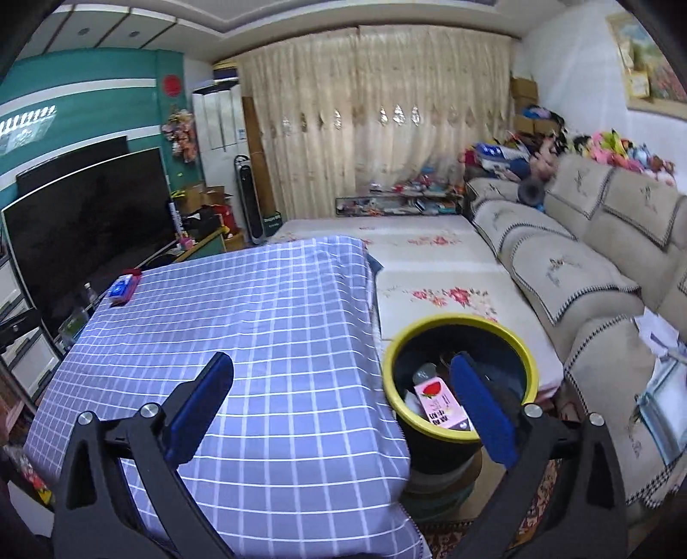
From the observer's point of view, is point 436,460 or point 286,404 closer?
point 286,404

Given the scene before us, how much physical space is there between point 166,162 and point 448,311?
2519 mm

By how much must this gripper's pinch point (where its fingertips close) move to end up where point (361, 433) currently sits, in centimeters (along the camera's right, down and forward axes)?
(1.8, 10.8, 9.2)

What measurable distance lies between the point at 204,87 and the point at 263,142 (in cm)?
98.1

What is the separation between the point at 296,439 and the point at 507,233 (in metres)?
1.567

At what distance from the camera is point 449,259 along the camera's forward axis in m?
1.577

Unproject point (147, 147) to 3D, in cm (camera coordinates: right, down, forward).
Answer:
(-169.8, -117.3, 161.9)

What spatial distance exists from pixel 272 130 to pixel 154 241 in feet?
5.733

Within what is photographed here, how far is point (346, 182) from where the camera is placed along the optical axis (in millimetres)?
2737

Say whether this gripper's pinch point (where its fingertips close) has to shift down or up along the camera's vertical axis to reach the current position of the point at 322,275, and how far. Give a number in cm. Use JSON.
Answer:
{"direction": "up", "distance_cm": 4.7}

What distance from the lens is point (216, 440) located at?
0.215 meters

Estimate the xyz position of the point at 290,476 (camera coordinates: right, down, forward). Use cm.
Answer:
(-4.5, 17.3, 18.5)

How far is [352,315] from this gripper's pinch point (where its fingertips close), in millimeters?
259

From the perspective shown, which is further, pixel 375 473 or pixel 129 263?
pixel 129 263

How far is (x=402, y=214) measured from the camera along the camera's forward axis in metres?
2.419

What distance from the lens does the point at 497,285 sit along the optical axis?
1.272 meters

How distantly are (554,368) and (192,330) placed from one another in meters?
1.138

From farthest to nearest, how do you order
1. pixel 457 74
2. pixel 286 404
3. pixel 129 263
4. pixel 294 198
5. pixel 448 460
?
pixel 294 198, pixel 457 74, pixel 129 263, pixel 448 460, pixel 286 404

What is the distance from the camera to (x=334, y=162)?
2.652 metres

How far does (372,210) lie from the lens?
2.528 meters

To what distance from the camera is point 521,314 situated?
1033 mm

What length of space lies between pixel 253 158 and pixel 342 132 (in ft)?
3.246

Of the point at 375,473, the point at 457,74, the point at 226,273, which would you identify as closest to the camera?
the point at 375,473

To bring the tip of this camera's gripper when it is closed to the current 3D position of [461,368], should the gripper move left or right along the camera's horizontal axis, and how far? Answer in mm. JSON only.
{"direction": "right", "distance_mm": 47}

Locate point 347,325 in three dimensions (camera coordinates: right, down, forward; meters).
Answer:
(0.008, 0.060, 0.360)

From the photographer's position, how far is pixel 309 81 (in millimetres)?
2180

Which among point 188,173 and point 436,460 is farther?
point 188,173
